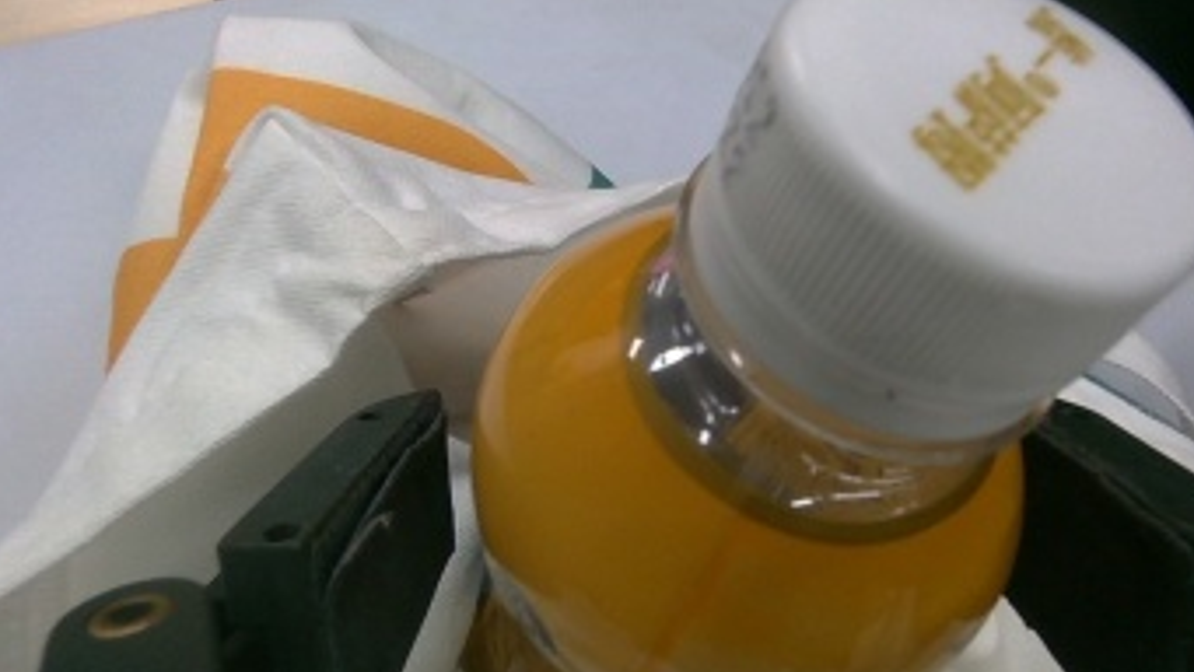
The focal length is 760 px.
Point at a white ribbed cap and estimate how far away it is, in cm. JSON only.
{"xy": [954, 211], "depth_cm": 3.8}
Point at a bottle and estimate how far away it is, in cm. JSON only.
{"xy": [786, 355], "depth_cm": 4.7}
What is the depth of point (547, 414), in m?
0.064
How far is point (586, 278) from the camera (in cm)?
6.7
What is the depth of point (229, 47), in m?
0.159
